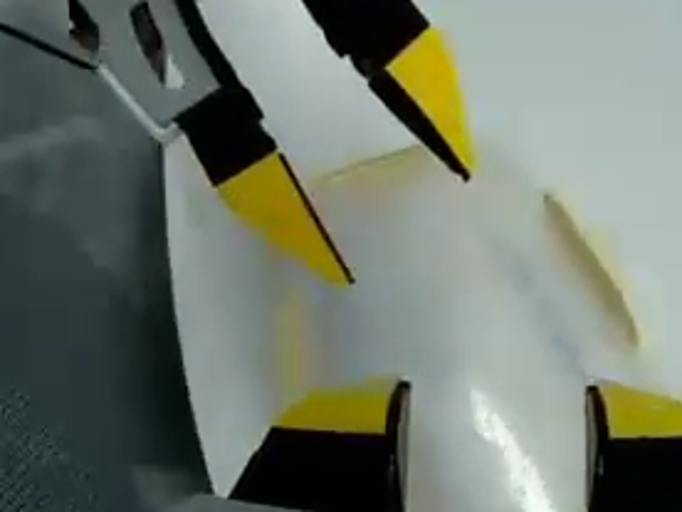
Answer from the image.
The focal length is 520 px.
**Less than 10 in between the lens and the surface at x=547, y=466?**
yes

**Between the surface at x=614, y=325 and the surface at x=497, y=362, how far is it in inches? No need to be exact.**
It's about 2 in.

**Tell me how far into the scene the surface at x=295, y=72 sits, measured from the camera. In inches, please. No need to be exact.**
Estimated at 16 in.

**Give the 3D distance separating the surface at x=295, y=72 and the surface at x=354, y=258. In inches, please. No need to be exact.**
Around 8 in, point to point.

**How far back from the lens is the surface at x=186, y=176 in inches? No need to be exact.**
About 15 in from the camera.

